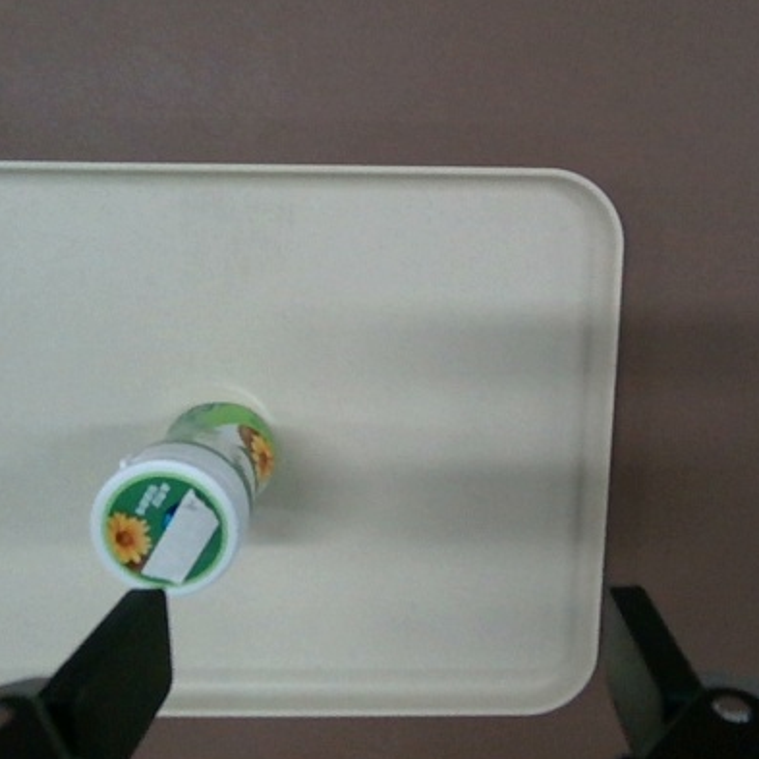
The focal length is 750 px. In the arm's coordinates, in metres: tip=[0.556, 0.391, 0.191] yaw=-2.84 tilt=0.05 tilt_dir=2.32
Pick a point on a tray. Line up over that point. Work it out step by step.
Tray: at (449, 337)
Spot straight below the gripper: (409, 378)
Error right in the picture ≈ 0.020 m
Error up in the picture ≈ 0.019 m
Picture right, in the arm's axes = (cos(yaw), sin(yaw)) = (cos(-2.84), sin(-2.84)) = (-0.955, -0.297)
Picture up, in the arm's axes = (-sin(yaw), cos(yaw)) = (0.297, -0.955)
Move = error right × picture right + error up × picture up = 0.020 × (-0.955, -0.297) + 0.019 × (0.297, -0.955) = (-0.013, -0.024) m
Goal = tip + move = (0.556, 0.391) + (-0.013, -0.024) = (0.543, 0.367) m
Distance to move = √((-0.013)² + (-0.024)²) = 0.027 m
Already lined up (within 0.02 m)? 0.027 ≥ 0.02, so no
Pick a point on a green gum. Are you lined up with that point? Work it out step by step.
Green gum: at (180, 516)
Spot straight below the gripper: (409, 378)
Error right in the picture ≈ -0.083 m
Error up in the picture ≈ -0.030 m
Picture right, in the arm's axes = (cos(yaw), sin(yaw)) = (cos(-2.84), sin(-2.84)) = (-0.955, -0.297)
Picture up, in the arm's axes = (-sin(yaw), cos(yaw)) = (0.297, -0.955)
Move = error right × picture right + error up × picture up = -0.083 × (-0.955, -0.297) + (-0.030) × (0.297, -0.955) = (0.070, 0.053) m
Goal = tip + move = (0.556, 0.391) + (0.070, 0.053) = (0.626, 0.444) m
Distance to move = √(0.070² + 0.053²) = 0.088 m
Lined up (within 0.02 m)? 0.088 ≥ 0.02, so no
